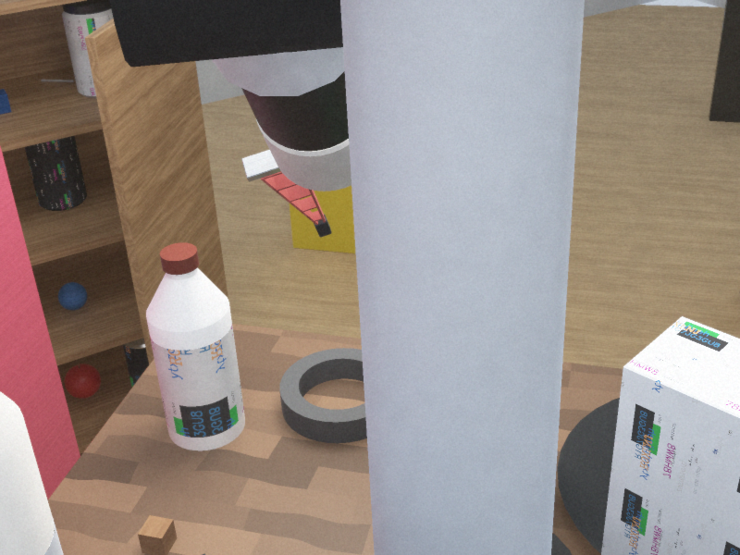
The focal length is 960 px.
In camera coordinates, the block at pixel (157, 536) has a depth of 73 cm.
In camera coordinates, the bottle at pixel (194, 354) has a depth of 79 cm.
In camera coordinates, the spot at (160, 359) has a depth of 81 cm.
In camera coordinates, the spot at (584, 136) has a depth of 333 cm.
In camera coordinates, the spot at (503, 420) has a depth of 36 cm.
